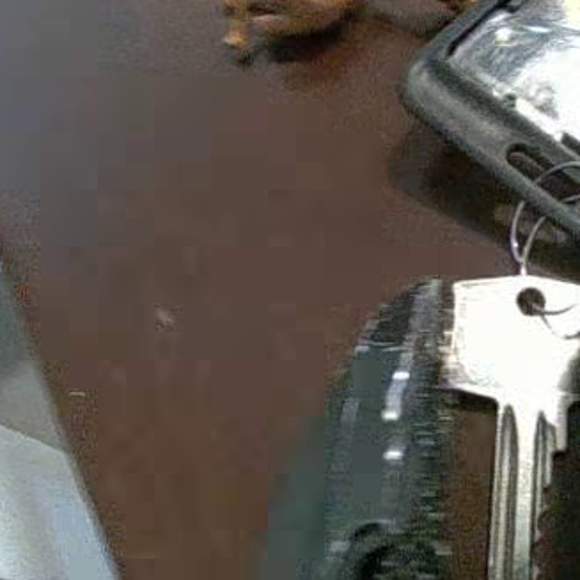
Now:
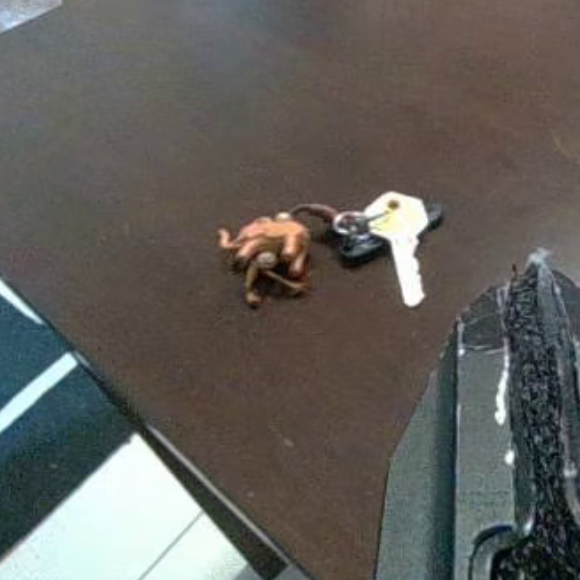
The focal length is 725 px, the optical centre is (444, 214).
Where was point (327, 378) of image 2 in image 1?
[260, 217]
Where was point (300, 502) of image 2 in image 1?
[146, 430]
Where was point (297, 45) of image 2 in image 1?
out of view
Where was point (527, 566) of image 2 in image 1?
on the gripper
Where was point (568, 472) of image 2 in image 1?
on the gripper
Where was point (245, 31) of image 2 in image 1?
out of view
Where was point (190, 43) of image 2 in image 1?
out of view
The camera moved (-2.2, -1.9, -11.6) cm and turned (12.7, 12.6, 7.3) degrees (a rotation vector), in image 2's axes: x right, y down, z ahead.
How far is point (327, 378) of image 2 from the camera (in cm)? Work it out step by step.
Same point in image 1: (260, 217)
Lens distortion: small
Corrected for the turn = (260, 217) rotated by (-12.7, -12.6, -7.3) degrees = (81, 426)
Parallax in x = 81 - 327 = -246 px
Pixels from centre = 81 - 444 = -363 px
Depth = (focal length * move right - pixels from centre * move ahead) / parallax = (725 * (-2.2) - (-363) * (-11.6)) / (-246) = (-1595 - 4210.8) / (-246) = -5805.8 / (-246) = 23.6 cm
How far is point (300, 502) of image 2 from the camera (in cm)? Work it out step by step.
Same point in image 1: (146, 430)
Lens distortion: small
Corrected for the turn = (146, 430) rotated by (-12.7, -12.6, -7.3) degrees = (-61, 725)
Parallax in x = -61 - 300 = -361 px
Pixels from centre = -61 - 444 = -505 px
Depth = (focal length * move right - pixels from centre * move ahead) / parallax = (725 * (-2.2) - (-505) * (-11.6)) / (-361) = (-1595 - 5858) / (-361) = -7453 / (-361) = 20.6 cm
